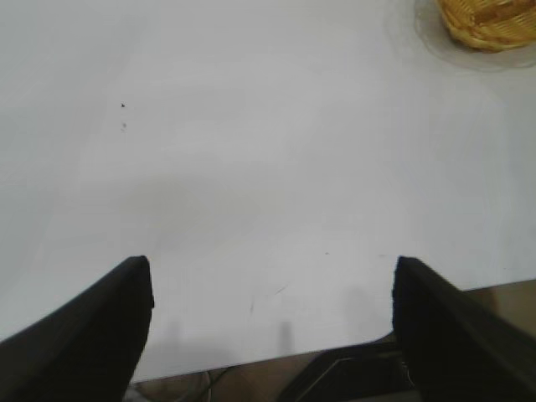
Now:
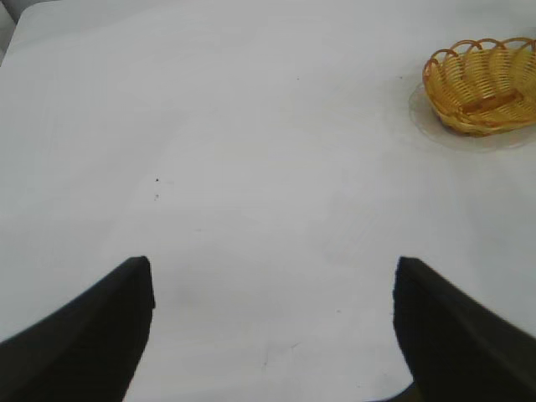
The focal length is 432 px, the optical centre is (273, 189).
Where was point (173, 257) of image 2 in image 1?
[150, 195]
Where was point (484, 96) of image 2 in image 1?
[500, 2]
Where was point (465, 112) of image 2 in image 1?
[477, 23]
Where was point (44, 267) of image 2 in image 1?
[6, 206]
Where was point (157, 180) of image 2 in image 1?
[122, 106]
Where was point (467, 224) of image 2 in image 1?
[468, 157]
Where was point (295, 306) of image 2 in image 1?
[282, 248]
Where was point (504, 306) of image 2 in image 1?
[498, 245]
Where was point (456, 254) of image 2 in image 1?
[453, 189]
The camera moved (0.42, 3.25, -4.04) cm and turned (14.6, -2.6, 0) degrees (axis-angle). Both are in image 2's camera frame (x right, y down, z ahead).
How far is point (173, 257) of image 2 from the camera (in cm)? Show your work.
In image 1: (150, 195)
Lens distortion: small
Without the rotation = (150, 195) rotated by (-14.6, 2.6, 0) degrees = (167, 307)
Shift in y = 307 - 257 = 50 px
Pixels from centre = 307 - 189 = 118 px
Depth = (focal length · move down - pixels from centre · move ahead) / shift = (432 · 3.25 - 118 · (-4.04)) / 50 = (1404 - (-476.72)) / 50 = 1880.72 / 50 = 37.6 cm
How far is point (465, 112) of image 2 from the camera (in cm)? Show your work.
In image 1: (477, 23)
Lens distortion: small
Without the rotation = (477, 23) rotated by (-14.6, 2.6, 0) degrees = (488, 138)
Shift in y = 138 - 112 = 26 px
Pixels from centre = 138 - 189 = -51 px
Depth = (focal length · move down - pixels from centre · move ahead) / shift = (432 · 3.25 - (-51) · (-4.04)) / 26 = (1404 - 206.04) / 26 = 1197.96 / 26 = 46.1 cm
